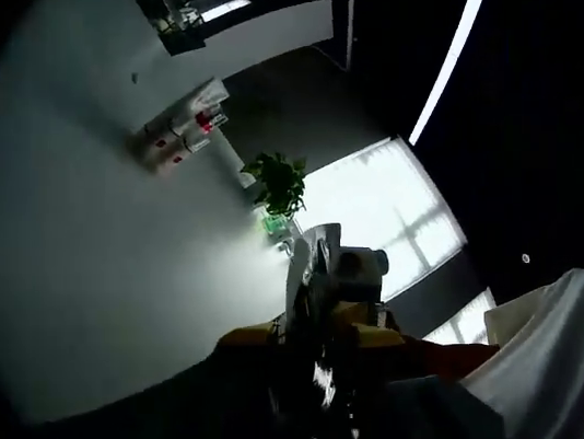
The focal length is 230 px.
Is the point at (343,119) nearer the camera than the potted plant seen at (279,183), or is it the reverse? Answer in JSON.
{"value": "potted plant seen at (279,183)"}
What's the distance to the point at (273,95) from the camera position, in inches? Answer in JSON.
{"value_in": 120.2}
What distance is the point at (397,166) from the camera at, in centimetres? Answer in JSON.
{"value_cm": 274.7}
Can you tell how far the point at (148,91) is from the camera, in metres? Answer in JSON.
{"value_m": 0.444}
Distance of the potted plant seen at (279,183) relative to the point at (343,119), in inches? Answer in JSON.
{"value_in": 87.1}
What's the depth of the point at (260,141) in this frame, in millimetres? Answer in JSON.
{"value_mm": 2898}
